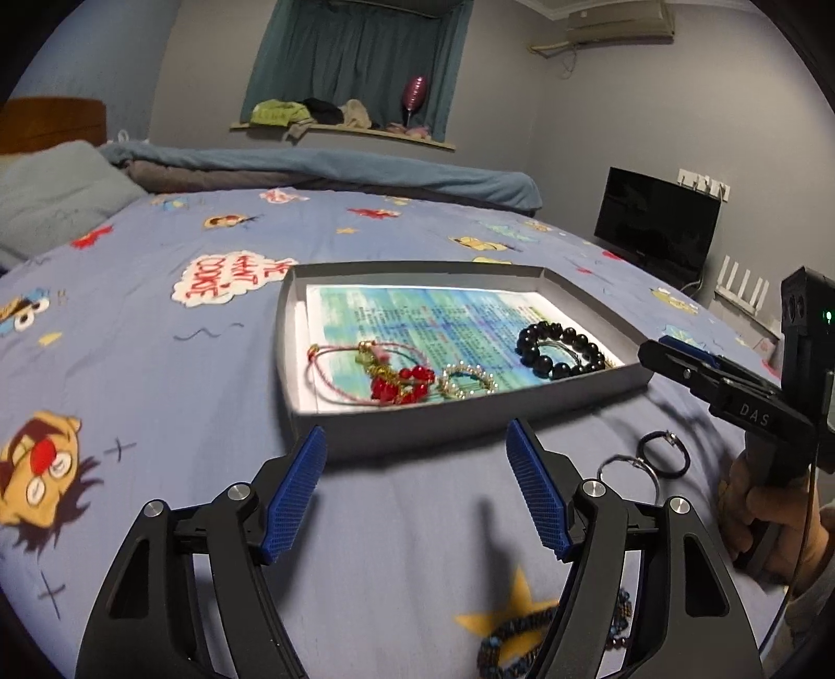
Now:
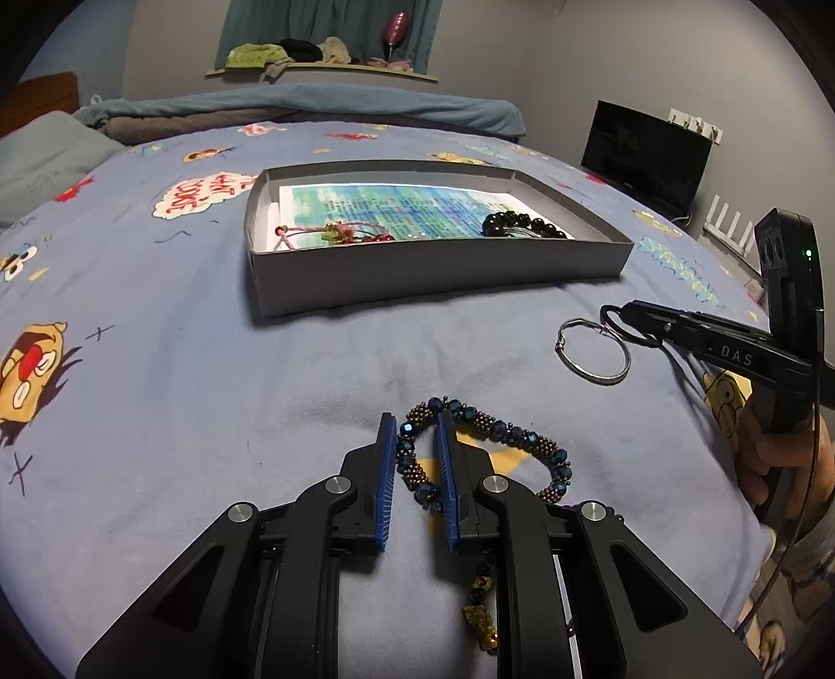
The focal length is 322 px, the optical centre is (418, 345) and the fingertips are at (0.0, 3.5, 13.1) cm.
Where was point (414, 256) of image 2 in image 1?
[457, 411]
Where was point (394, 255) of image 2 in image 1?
[439, 413]
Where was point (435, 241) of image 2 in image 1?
[479, 392]
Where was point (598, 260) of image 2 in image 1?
[629, 379]
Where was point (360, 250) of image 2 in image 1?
[406, 414]
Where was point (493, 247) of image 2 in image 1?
[535, 393]
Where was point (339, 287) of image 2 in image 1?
[383, 442]
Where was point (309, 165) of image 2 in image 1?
[337, 264]
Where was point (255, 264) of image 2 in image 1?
[297, 424]
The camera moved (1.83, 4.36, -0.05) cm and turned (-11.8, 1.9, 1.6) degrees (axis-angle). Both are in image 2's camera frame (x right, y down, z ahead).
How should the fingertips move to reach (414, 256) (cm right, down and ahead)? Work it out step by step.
In image 1: (457, 411)
Lens distortion: small
Without the rotation = (457, 411) rotated by (11.8, -1.9, -1.6) degrees = (446, 343)
Disparity in y = 343 - 256 = 87 px
Pixels from centre = 343 - 345 = -2 px
Depth = (focal length × move down - pixels from centre × move ahead) / disparity = (322 × 4.36 - (-2) × (-0.05)) / 87 = (1403.92 - 0.1) / 87 = 1403.82 / 87 = 16.1 cm
Right of the camera = (x - centre x) × depth / focal length = (414 - 418) × 16.1 / 322 = -0.2 cm
Down from the camera = (y - centre y) × depth / focal length = (256 - 345) × 16.1 / 322 = -4.5 cm
Offset = (right, down, depth) - fingertips = (-0.2, -4.5, 16.1) - (0.0, 3.5, 13.1) = (-0.2, -8.0, 3.0) cm
If I closed now, would that point be between the fingertips? no
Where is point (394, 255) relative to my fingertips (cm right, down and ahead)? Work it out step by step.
In image 1: (439, 413)
Lens distortion: small
Without the rotation = (439, 413) rotated by (11.8, -1.9, -1.6) degrees = (429, 345)
Disparity in y = 345 - 255 = 90 px
Pixels from centre = 345 - 345 = 0 px
Depth = (focal length × move down - pixels from centre × move ahead) / disparity = (322 × 4.36 - 0 × (-0.05)) / 90 = (1403.92 - 0) / 90 = 1403.92 / 90 = 15.6 cm
Right of the camera = (x - centre x) × depth / focal length = (394 - 418) × 15.6 / 322 = -1.2 cm
Down from the camera = (y - centre y) × depth / focal length = (255 - 345) × 15.6 / 322 = -4.4 cm
Offset = (right, down, depth) - fingertips = (-1.2, -4.4, 15.6) - (0.0, 3.5, 13.1) = (-1.2, -7.9, 2.5) cm
If I closed now, would that point be between the fingertips? no
